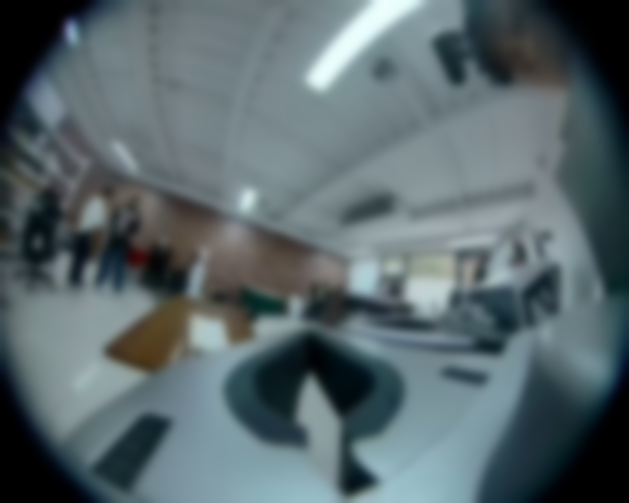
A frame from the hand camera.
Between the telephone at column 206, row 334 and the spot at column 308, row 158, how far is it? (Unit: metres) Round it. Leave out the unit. 2.4
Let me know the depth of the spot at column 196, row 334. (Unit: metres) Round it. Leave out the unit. 0.4
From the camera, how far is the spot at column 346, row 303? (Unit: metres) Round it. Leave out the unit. 2.0
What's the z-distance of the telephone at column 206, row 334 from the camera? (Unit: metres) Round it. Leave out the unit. 0.5
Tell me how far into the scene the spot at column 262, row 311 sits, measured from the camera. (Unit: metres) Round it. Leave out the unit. 3.5
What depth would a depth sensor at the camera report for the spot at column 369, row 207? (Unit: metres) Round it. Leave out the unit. 3.0
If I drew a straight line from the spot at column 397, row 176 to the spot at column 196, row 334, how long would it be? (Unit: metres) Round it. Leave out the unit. 2.7
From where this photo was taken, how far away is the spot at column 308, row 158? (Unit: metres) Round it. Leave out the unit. 2.1
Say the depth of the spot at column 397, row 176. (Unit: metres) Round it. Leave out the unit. 1.9
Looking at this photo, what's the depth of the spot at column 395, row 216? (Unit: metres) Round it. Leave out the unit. 2.5
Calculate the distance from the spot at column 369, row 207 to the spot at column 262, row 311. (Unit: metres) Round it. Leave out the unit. 3.5
